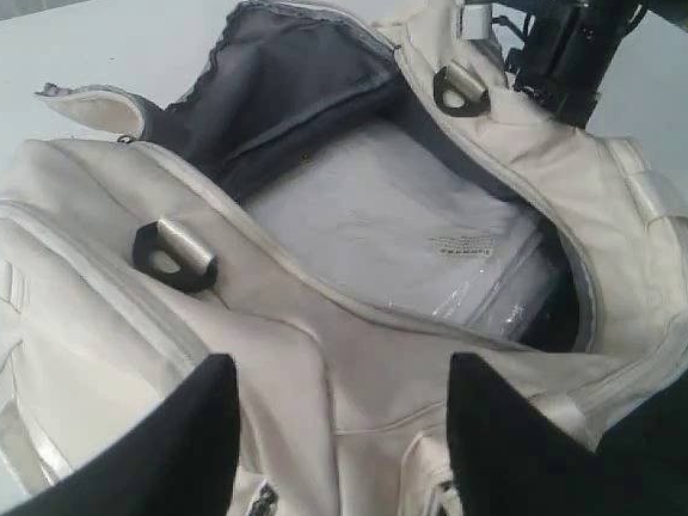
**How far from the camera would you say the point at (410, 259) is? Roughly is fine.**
I'd estimate 0.48 metres.

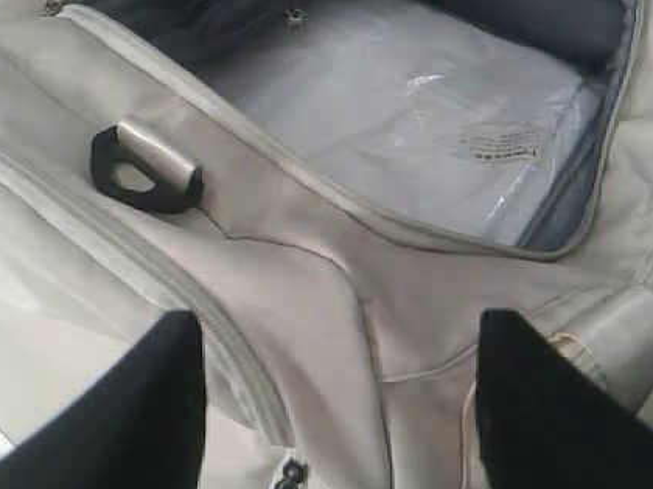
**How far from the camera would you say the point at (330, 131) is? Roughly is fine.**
I'd estimate 0.52 metres.

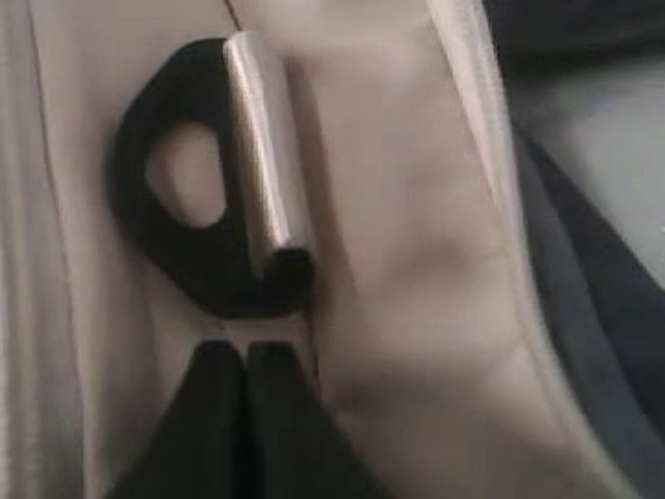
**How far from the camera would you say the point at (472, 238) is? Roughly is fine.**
I'd estimate 0.14 metres.

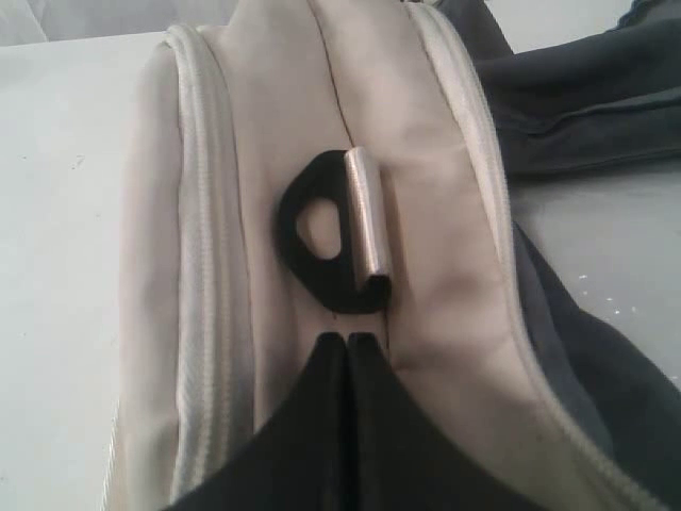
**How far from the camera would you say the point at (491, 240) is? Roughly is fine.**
I'd estimate 0.15 metres.

